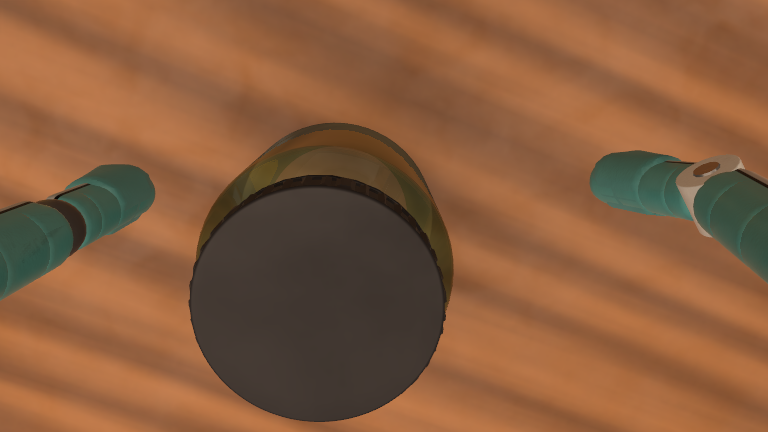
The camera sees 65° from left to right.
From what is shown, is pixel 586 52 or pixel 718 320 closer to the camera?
pixel 586 52

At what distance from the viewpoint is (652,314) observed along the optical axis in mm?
325

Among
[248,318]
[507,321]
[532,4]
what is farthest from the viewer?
[507,321]

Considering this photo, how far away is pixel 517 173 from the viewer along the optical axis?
303 mm

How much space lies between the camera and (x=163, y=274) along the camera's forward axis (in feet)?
1.03

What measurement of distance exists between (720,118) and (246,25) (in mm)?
236

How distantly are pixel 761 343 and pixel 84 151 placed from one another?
0.37 metres

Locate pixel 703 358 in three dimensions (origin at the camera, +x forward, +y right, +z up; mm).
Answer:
(332, 177, -79)

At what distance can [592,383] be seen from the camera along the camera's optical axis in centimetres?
33.5

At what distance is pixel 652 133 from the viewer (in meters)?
0.30

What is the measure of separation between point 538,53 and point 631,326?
0.510 ft

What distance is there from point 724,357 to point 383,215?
9.96 inches

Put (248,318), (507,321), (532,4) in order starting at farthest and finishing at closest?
(507,321)
(532,4)
(248,318)

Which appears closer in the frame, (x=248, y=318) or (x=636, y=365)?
(x=248, y=318)

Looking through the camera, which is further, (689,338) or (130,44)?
(689,338)

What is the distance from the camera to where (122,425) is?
335 mm

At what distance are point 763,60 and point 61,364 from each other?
1.288 ft

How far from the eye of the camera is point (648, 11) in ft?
0.94

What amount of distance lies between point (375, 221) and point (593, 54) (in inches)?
6.62

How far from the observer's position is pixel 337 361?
195 mm

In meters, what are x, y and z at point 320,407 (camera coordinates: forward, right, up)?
(0.200, -0.021, -0.064)

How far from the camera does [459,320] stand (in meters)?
0.32

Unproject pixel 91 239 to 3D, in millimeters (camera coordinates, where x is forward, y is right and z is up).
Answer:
(131, -64, -5)
